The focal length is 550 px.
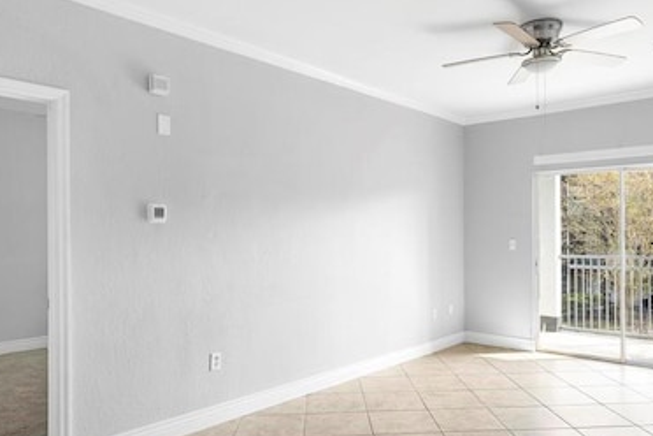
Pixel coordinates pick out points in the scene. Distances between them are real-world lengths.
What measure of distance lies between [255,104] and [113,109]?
1.12 m

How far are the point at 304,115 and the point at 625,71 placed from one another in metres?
2.77

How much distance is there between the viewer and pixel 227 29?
386 cm

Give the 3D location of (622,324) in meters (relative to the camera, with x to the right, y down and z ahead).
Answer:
(3.02, 1.08, 5.36)

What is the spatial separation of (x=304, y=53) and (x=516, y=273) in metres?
3.44

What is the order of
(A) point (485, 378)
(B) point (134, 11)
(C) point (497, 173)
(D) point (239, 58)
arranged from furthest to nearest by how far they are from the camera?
(C) point (497, 173)
(A) point (485, 378)
(D) point (239, 58)
(B) point (134, 11)

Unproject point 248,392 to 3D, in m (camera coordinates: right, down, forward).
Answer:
(-0.58, 1.31, 4.11)

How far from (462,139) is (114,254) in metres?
4.48

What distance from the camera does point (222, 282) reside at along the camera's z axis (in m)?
3.95

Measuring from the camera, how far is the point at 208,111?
12.9ft

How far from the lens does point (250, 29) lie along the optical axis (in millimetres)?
3863

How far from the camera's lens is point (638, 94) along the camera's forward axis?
17.1ft

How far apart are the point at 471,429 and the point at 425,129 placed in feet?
11.1

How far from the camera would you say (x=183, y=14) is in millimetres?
3636

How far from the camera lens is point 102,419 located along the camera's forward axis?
329cm

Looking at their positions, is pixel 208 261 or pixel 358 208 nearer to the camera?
pixel 208 261

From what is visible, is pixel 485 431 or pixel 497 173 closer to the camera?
pixel 485 431

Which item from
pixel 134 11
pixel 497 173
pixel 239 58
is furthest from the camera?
pixel 497 173

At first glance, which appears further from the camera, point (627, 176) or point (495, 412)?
point (627, 176)

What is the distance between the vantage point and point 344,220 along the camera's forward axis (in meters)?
4.99

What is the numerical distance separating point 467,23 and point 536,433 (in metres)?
2.76

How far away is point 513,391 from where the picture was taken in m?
4.50

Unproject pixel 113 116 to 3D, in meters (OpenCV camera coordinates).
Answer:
(-1.26, -0.59, 3.42)
